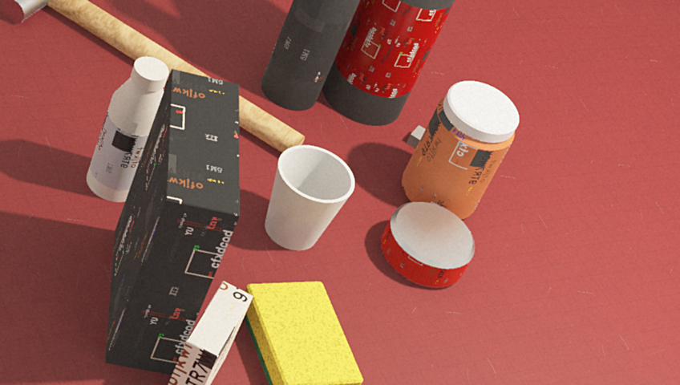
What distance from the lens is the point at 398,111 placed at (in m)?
1.65

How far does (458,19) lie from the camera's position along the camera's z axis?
6.023 ft

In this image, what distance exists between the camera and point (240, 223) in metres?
1.48

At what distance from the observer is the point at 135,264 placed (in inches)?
49.55

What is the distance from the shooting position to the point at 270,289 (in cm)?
138.8

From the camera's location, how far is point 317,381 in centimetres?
133.1

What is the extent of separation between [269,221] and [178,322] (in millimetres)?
219

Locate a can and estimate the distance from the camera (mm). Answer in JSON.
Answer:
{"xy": [427, 245], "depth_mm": 1486}

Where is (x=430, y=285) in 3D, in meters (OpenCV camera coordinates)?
(0.084, 0.086, 1.491)

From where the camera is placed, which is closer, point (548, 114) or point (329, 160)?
point (329, 160)

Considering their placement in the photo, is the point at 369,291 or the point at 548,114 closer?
the point at 369,291

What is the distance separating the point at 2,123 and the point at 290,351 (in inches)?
13.84

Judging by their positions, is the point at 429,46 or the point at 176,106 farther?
the point at 429,46

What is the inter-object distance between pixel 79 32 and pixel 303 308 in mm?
401

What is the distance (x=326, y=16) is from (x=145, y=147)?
0.28 meters

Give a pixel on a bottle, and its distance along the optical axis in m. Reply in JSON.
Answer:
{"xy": [127, 130], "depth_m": 1.383}

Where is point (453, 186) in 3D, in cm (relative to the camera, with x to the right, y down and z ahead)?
(10.9, -0.6, 153.7)

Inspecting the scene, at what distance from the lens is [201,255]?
4.011 ft

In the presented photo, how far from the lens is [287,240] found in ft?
4.80
